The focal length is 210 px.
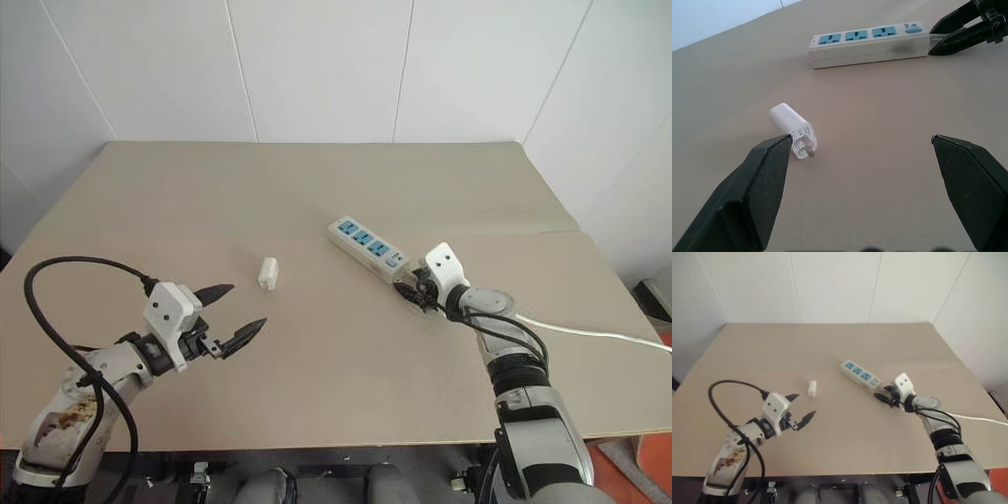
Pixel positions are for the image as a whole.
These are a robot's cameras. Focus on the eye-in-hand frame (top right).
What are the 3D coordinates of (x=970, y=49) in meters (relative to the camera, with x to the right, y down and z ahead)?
(0.196, -0.115, 0.314)

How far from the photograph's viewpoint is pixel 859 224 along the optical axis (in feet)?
0.525

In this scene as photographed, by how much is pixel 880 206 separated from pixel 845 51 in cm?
23.0

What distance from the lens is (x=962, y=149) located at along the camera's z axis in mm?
78

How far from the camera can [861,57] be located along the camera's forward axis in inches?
12.59

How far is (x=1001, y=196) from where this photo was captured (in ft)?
0.195

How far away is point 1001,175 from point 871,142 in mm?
155

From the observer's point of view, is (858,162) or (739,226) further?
(858,162)

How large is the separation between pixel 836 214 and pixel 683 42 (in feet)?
1.985

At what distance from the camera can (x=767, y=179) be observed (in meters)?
0.072

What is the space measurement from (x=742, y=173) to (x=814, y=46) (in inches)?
11.24

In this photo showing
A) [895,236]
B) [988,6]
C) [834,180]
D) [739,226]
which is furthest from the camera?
[988,6]

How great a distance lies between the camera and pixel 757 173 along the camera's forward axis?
0.066 meters

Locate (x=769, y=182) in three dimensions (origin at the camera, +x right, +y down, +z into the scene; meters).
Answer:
(-0.024, 0.019, 0.073)

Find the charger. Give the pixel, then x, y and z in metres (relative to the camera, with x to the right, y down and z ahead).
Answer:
(794,129), at (-0.040, 0.004, 0.186)

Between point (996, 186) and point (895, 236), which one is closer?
point (996, 186)

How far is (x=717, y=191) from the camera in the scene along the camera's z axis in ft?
0.199

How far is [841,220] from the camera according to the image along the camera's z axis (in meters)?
0.165
